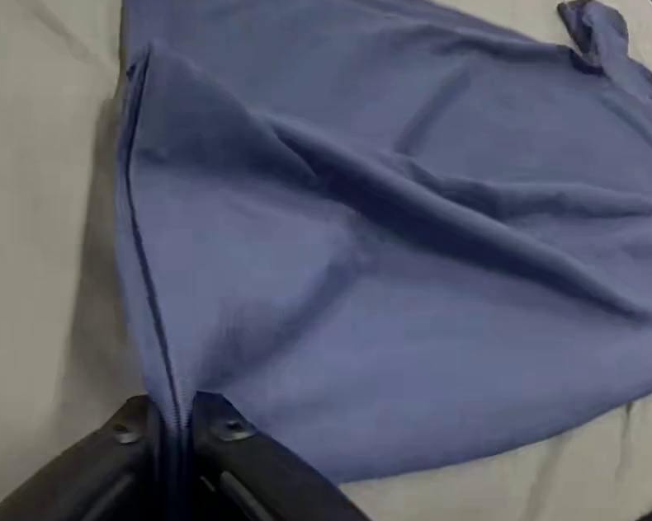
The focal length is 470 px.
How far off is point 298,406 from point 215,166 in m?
0.100

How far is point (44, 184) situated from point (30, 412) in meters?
0.089

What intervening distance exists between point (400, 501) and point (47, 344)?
0.150 metres

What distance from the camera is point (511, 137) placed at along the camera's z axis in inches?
12.09

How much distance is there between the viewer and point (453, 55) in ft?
0.997

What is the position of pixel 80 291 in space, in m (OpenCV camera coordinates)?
(-0.087, 0.013, 0.153)

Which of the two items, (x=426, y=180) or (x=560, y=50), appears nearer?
(x=426, y=180)

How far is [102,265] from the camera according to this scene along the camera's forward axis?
0.525ft

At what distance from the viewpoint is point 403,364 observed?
0.632 feet

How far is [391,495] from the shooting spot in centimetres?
17.9

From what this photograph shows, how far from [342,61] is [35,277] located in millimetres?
197

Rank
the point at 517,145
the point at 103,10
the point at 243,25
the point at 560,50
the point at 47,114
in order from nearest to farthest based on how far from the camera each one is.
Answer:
the point at 47,114 → the point at 103,10 → the point at 243,25 → the point at 517,145 → the point at 560,50

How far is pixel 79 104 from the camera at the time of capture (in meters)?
0.176

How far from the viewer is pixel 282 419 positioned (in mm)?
161

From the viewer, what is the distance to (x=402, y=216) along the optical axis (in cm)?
21.4

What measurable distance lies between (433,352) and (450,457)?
1.82 inches

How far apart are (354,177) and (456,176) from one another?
0.217 ft

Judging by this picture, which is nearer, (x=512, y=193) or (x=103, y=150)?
(x=103, y=150)

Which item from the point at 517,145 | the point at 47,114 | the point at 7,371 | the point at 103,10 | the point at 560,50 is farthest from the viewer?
the point at 560,50

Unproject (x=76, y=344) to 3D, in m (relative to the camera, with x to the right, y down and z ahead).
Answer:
(-0.084, 0.032, 0.146)

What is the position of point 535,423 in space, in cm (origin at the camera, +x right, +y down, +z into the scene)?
(10.6, 7.9, 21.6)

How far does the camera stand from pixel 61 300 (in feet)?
0.486

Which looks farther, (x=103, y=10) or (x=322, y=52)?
(x=322, y=52)
